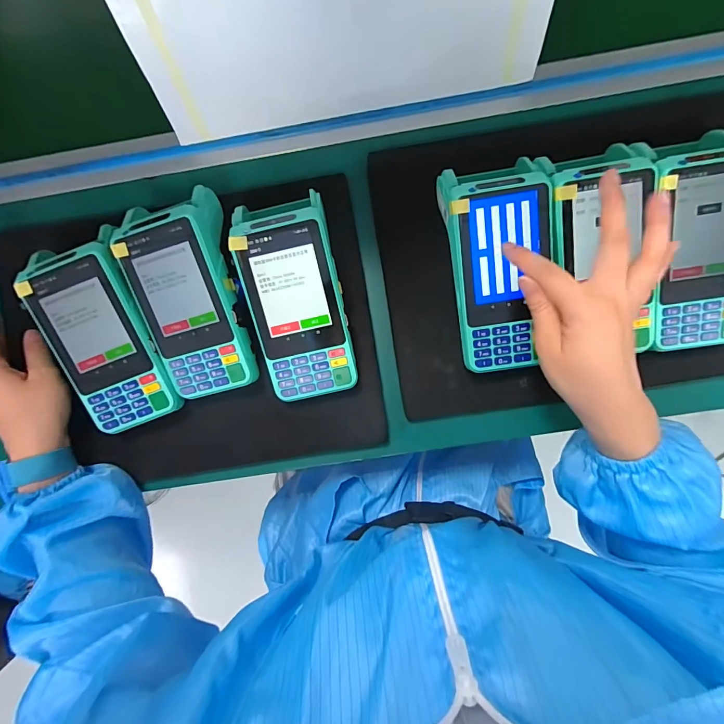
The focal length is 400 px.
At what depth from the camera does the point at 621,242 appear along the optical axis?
26.5cm

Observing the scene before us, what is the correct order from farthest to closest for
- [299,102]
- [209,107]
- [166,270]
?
[299,102]
[209,107]
[166,270]

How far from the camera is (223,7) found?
1.051 feet

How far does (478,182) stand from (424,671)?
319 millimetres

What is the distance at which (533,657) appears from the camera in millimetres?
200

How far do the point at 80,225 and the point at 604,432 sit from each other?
0.51 m

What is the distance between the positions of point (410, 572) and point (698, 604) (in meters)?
0.17

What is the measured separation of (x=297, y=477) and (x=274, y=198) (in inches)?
13.65

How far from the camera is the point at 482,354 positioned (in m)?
0.33

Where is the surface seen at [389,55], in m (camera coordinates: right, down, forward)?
(0.027, -0.306, 0.397)

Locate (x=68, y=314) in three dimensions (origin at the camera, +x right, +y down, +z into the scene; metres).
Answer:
(-0.240, -0.039, 0.326)

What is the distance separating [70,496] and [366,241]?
0.33 meters

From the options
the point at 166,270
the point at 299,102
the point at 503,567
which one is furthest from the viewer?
the point at 299,102

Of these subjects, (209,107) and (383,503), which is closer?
(209,107)

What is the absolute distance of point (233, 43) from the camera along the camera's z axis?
13.35 inches

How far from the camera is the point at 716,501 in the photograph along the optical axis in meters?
0.28

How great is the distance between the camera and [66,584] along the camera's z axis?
30.1 cm

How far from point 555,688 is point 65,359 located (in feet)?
1.29

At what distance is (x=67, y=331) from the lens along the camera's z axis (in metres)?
0.33

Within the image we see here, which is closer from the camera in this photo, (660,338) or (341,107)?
(660,338)

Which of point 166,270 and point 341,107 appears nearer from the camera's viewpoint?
point 166,270

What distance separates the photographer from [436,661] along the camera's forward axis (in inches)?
8.21

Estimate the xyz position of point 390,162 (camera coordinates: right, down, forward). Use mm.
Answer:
(26, -179, 358)
